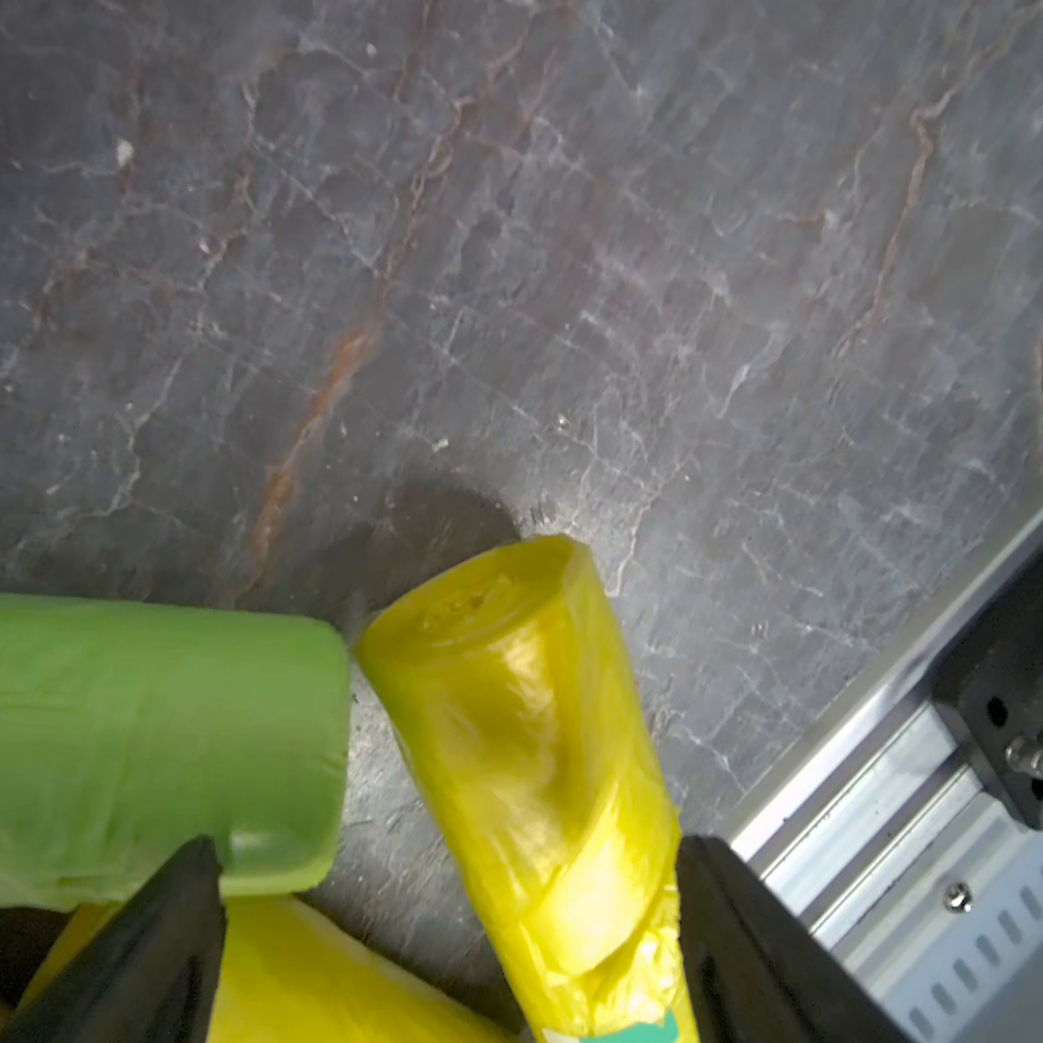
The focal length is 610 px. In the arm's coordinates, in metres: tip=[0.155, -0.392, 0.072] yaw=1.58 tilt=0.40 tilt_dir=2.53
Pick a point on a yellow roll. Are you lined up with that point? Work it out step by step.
Yellow roll: pixel (526, 724)
Spot straight below the gripper: (383, 714)
Error right in the image: about 0.018 m
Error up in the image: about 0.017 m
Image right, in the arm's axes = (cos(yaw), sin(yaw)) = (cos(1.58), sin(1.58)) = (-0.009, 1.000)
Image up, in the arm's axes = (-sin(yaw), cos(yaw)) = (-1.000, -0.009)
Move = error right * image right + error up * image up = 0.018 * (-0.009, 1.000) + 0.017 * (-1.000, -0.009) = (-0.017, 0.018) m
New position = tip + move = (0.155, -0.392) + (-0.017, 0.018) = (0.138, -0.374) m
Distance to move = sqrt((-0.017)^2 + 0.018^2) = 0.025 m
Lined up (within 0.02 m)? 0.025 >= 0.02, so no
